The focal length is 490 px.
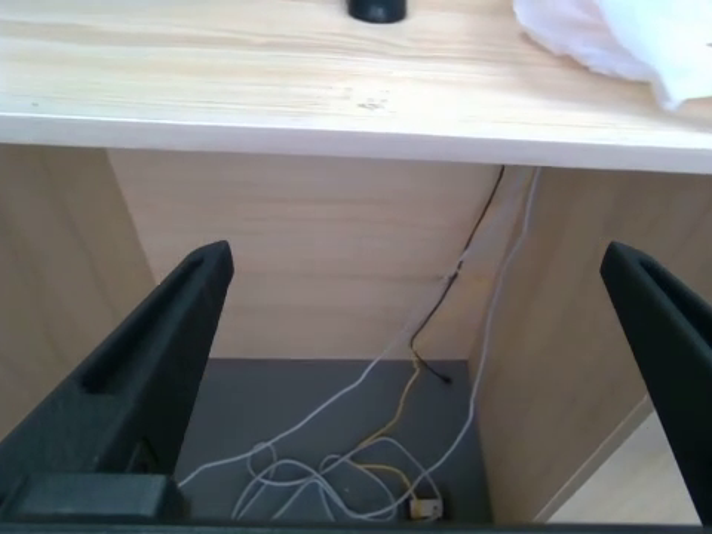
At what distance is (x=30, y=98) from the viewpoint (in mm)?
329

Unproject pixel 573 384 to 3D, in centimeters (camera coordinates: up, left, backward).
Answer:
(-17.1, -31.3, -69.4)

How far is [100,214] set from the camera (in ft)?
2.665

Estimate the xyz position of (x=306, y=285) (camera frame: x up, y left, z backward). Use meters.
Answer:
(-0.041, 0.108, -1.060)

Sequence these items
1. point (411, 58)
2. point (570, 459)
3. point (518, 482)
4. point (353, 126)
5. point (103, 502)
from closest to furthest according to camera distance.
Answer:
1. point (103, 502)
2. point (353, 126)
3. point (411, 58)
4. point (570, 459)
5. point (518, 482)

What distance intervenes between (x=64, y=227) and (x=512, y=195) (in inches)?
28.10

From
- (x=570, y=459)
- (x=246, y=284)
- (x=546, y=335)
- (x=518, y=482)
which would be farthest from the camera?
(x=246, y=284)

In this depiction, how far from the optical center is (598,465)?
62.5cm

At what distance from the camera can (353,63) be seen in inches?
14.21

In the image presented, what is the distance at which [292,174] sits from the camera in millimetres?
859

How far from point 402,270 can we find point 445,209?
0.177m

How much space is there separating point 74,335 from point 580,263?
73.7 centimetres

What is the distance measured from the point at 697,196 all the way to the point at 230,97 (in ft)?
1.424

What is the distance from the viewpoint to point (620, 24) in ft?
1.033

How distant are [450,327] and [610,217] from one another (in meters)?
0.591

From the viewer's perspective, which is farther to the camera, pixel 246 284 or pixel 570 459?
pixel 246 284

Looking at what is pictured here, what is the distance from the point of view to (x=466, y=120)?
314 millimetres

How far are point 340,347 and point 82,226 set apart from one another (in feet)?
2.110

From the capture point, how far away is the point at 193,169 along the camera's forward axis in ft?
2.801

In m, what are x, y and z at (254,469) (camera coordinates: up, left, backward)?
(-0.440, 0.222, -1.070)

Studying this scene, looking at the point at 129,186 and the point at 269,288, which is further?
the point at 269,288

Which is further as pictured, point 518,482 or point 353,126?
point 518,482

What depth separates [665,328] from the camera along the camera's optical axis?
103 millimetres
